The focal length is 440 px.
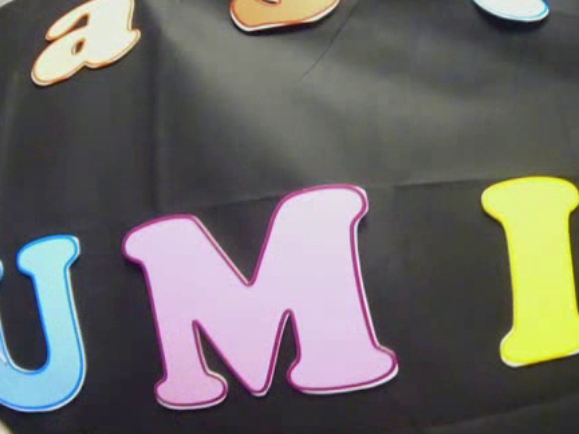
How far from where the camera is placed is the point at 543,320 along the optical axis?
0.487 metres

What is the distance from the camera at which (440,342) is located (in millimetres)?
501

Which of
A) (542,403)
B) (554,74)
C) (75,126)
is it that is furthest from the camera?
(75,126)

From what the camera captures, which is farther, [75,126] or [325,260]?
[75,126]

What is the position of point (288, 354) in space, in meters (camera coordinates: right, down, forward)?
(-0.005, 0.199, 0.528)

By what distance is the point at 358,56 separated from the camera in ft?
2.048

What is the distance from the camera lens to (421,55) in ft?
2.011

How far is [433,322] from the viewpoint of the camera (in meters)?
0.509

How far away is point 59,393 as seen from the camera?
546 millimetres

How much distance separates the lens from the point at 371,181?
0.567 m

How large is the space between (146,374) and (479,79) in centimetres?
69.8

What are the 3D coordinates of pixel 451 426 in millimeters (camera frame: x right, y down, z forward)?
(207, 314, 474)

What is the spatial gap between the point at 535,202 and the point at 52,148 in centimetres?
77.0

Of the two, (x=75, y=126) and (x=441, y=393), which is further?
(x=75, y=126)

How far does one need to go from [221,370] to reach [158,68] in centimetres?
54.9

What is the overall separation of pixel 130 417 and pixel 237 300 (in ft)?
0.855

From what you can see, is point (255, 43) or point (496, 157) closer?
point (496, 157)

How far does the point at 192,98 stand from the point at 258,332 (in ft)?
1.352

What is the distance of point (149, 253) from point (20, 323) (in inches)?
10.98

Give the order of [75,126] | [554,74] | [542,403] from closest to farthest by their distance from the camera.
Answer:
1. [542,403]
2. [554,74]
3. [75,126]

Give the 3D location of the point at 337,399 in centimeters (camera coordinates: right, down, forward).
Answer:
(5.5, 26.6, 50.3)

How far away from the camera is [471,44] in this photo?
61.0 centimetres

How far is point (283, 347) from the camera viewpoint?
0.531 metres
